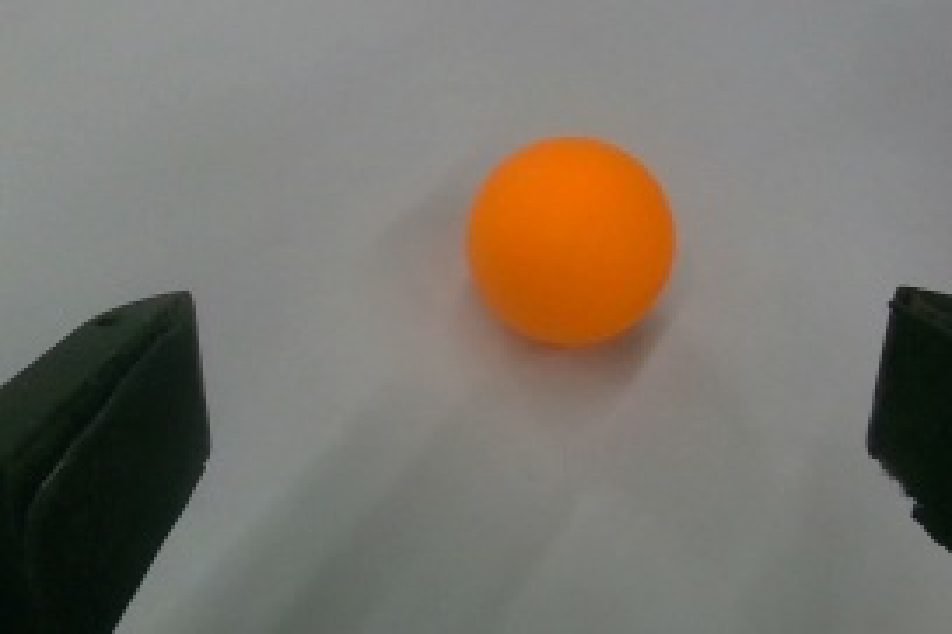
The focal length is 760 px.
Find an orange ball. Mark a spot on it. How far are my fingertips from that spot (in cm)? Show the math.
Where the fingertips would meet: pixel (527, 327), depth ~ 11.4 cm
Orange ball: pixel (572, 215), depth ~ 13.2 cm
Forward = object depth - fingertip depth = 13.2 - 11.4 = 1.8 cm
Right of the fingertips ~ 1.0 cm
Down from the fingertips ~ -1.8 cm
Total distance = sqrt(forward**2 + right**2 + down**2) = sqrt(1.8**2 + 1.0**2 + (-1.8)**2) = 2.7 cm
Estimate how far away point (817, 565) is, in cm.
13.9
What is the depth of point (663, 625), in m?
0.129
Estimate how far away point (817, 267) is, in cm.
18.0
